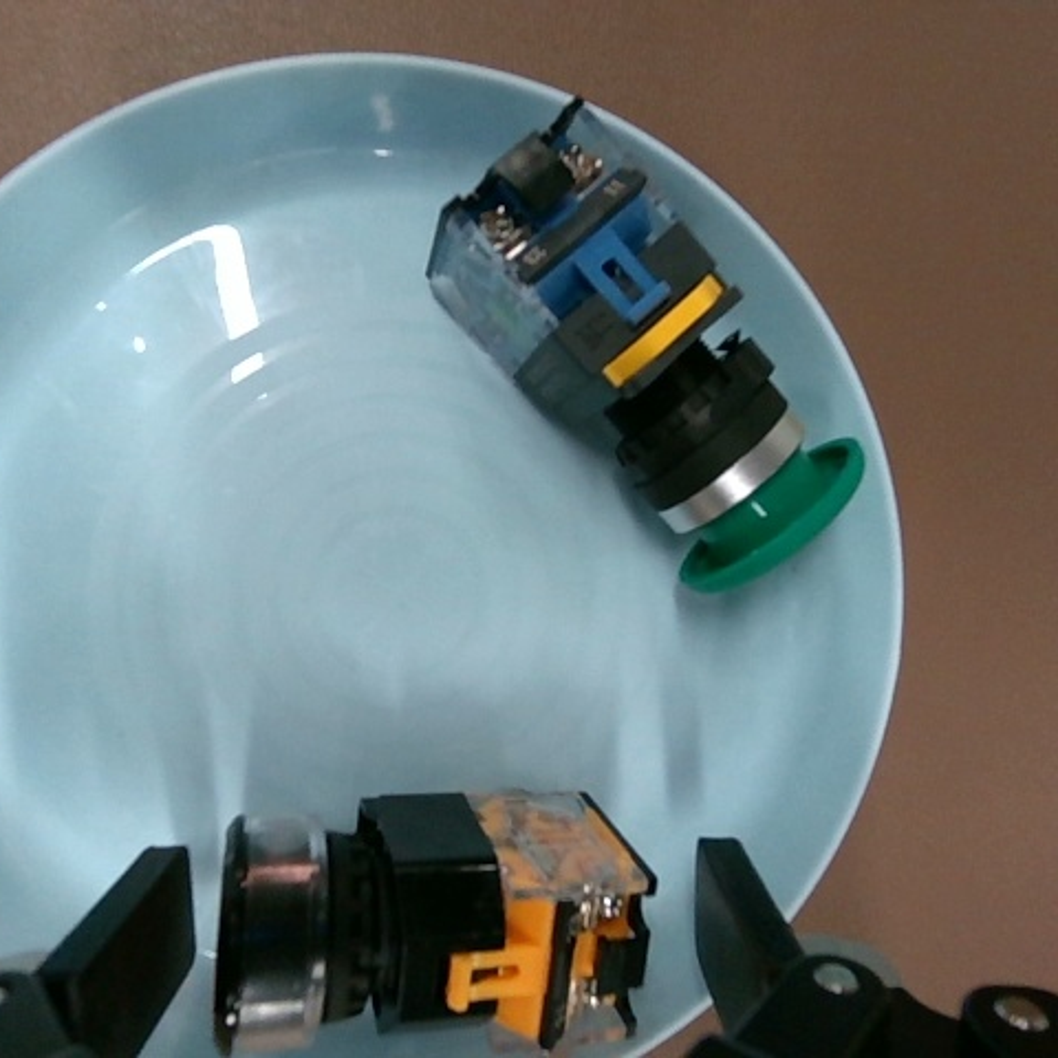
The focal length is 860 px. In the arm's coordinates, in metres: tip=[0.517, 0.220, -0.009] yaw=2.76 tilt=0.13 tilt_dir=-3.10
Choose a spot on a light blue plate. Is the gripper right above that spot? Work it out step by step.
Light blue plate: at (190, 534)
Going straight down, the gripper lands at: (449, 861)
Gap right in the image: about -0.046 m
Gap up in the image: about 0.064 m
Image right, in the arm's axes = (cos(yaw), sin(yaw)) = (cos(2.76), sin(2.76)) = (-0.928, 0.372)
Image up, in the arm's axes = (-sin(yaw), cos(yaw)) = (-0.372, -0.928)
Move = gap right * image right + gap up * image up = -0.046 * (-0.928, 0.372) + 0.064 * (-0.372, -0.928) = (0.019, -0.077) m
New position = tip + move = (0.517, 0.220) + (0.019, -0.077) = (0.536, 0.143) m
Distance to move = sqrt(0.019^2 + (-0.077)^2) = 0.079 m
Lined up (within 0.02 m)? 0.079 >= 0.02, so no
